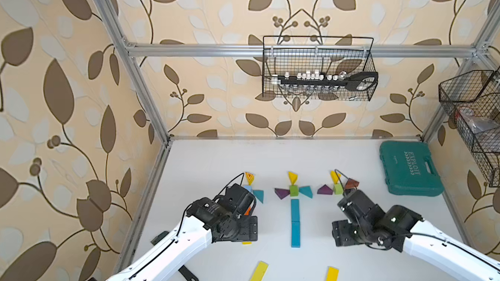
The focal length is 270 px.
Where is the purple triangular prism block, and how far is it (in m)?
(281, 193), 1.034 m
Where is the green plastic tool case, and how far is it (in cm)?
(409, 168), 105.7 cm
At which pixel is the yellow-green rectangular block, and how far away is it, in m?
(258, 274), 0.858 m
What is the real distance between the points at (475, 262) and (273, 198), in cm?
68.3
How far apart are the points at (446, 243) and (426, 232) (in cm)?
3.5
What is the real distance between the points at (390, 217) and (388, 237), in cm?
4.0
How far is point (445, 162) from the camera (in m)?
1.164
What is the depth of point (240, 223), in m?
0.721
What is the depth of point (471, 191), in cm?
99.6
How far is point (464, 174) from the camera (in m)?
1.018
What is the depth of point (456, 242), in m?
0.489
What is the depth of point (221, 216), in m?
0.545
